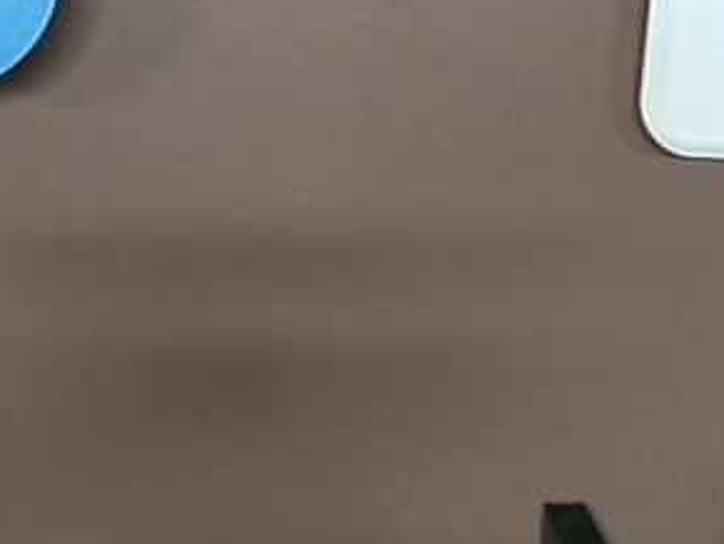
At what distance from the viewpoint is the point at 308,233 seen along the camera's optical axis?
57.3cm

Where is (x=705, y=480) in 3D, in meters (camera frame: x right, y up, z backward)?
(0.213, -0.128, -0.630)

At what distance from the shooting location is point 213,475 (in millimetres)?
605

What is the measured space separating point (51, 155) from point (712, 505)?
0.460 m

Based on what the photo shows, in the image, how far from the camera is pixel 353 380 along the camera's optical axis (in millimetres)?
597

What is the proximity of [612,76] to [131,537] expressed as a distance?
1.325 feet

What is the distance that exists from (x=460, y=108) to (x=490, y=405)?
0.183m

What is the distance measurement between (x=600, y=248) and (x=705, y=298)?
73 millimetres

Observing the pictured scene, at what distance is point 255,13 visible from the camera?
54.0cm

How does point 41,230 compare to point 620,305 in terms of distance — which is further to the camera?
point 620,305

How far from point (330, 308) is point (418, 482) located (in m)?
0.124

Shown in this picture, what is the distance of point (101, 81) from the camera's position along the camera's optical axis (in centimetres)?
54.2

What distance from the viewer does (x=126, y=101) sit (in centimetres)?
54.6

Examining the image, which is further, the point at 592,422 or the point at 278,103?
the point at 592,422

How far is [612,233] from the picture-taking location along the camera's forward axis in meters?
0.587

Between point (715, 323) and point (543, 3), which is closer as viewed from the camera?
point (543, 3)

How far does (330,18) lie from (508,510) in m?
0.321

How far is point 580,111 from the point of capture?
568 millimetres

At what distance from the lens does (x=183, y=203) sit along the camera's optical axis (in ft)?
1.847

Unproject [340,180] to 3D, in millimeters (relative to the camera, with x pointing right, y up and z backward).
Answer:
(-13, 54, -567)

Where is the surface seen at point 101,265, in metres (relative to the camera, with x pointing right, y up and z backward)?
(-0.154, 0.004, -0.568)
